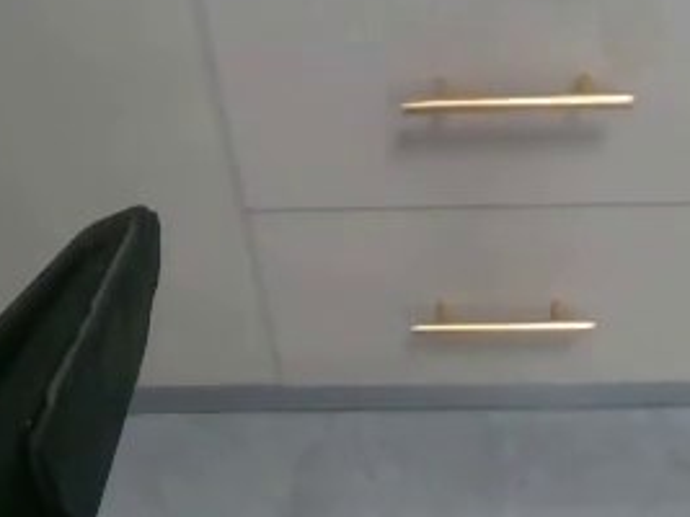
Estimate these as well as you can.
Q1. Verify: the spot at pixel [347, 182] has smaller depth from the camera than the drawers at [520, 52]. Answer yes or no.
A1. No

Q2. Next, the distance between the spot at pixel [634, 492] and the drawers at [520, 52].
A2. 43.5 centimeters

Q3. Would you say the spot at pixel [458, 233] is behind the spot at pixel [665, 407], depth-wise, from the camera's view? Answer yes or no.
A3. No

Q4. checking depth order, the spot at pixel [634, 492] or the spot at pixel [456, 179] nearer the camera?
A4. The spot at pixel [456, 179]

